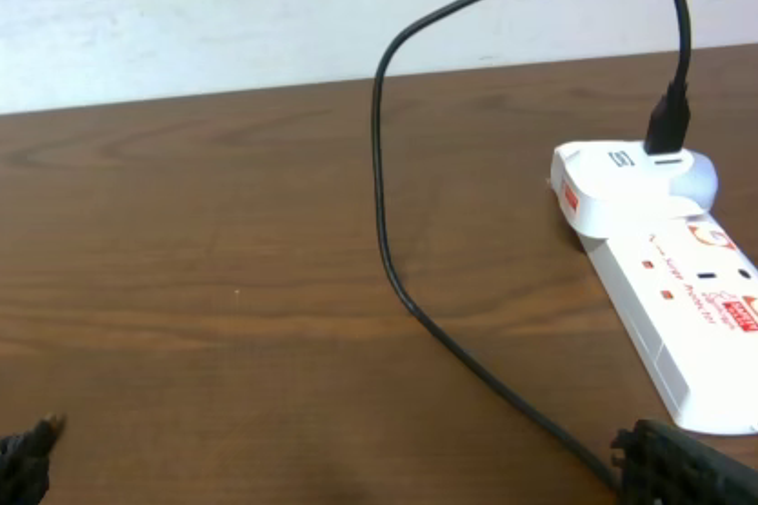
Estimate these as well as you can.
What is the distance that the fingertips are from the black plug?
28.3 cm
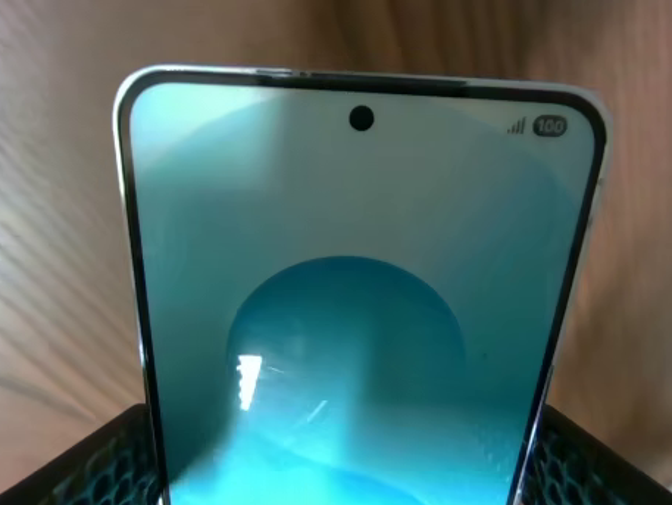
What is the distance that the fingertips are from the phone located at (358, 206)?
4.8 cm
